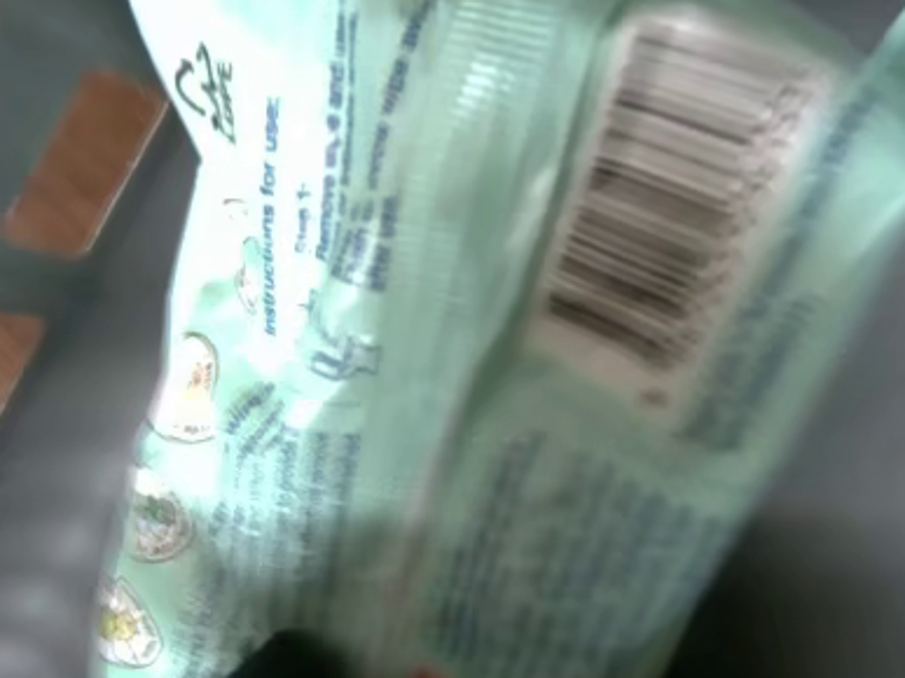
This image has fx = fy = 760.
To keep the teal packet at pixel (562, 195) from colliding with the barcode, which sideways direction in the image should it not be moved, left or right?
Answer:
right
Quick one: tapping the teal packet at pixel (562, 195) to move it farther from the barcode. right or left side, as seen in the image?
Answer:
right
